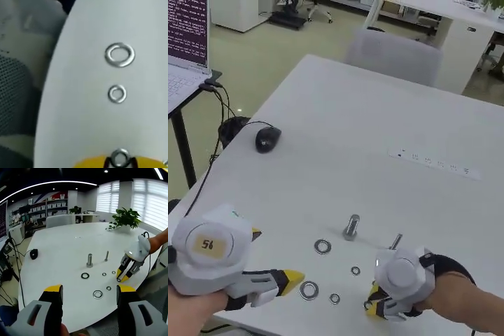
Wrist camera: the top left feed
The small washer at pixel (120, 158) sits one hundred fourteen millimetres from the camera.
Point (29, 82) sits one hundred eighty-seven millimetres from the camera.
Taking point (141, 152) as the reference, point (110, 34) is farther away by seventy millimetres.
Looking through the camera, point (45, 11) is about two hundred millimetres away.
